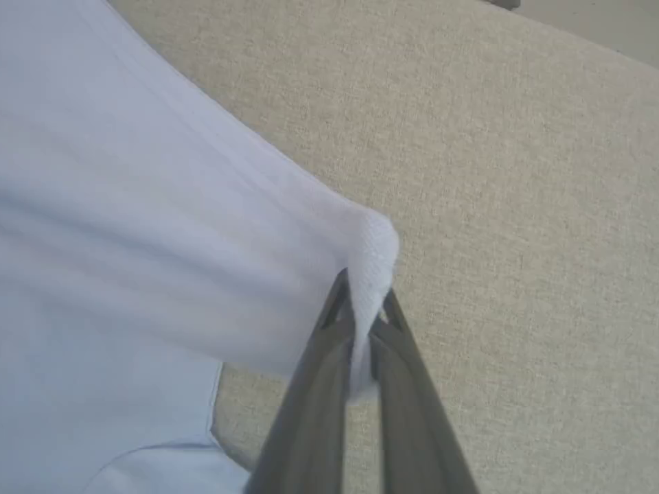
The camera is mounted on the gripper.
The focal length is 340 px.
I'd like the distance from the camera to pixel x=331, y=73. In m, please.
about 0.211 m

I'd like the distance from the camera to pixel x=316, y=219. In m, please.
about 0.188 m

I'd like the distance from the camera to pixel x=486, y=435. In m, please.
about 0.190 m

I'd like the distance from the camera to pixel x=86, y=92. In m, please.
about 0.194 m

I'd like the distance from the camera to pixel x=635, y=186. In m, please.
about 0.218 m

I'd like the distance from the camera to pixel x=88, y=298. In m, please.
about 0.186 m

